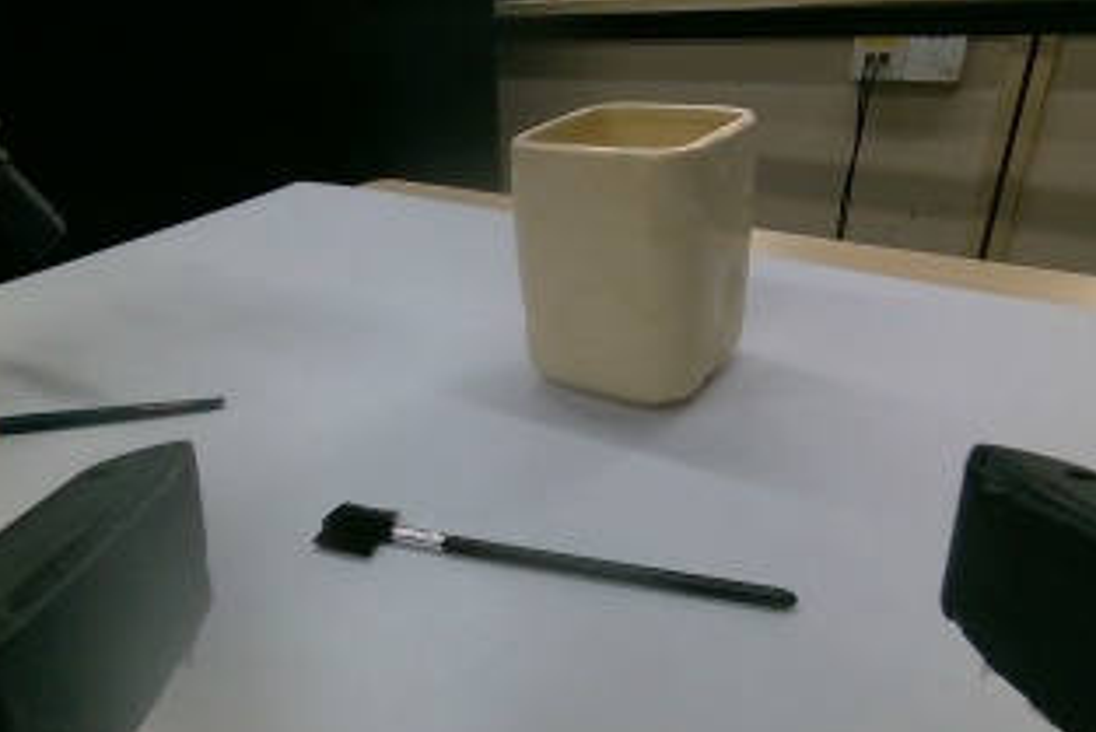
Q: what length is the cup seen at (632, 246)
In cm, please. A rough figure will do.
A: My estimate is 14 centimetres.
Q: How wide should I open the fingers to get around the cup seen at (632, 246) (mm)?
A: Somewhere near 95 millimetres.
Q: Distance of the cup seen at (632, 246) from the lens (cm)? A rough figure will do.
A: Around 29 centimetres.
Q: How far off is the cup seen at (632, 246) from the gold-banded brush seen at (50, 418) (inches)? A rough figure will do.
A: The distance is about 11 inches.
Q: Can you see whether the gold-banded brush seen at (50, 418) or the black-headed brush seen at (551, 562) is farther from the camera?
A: The gold-banded brush is further away.
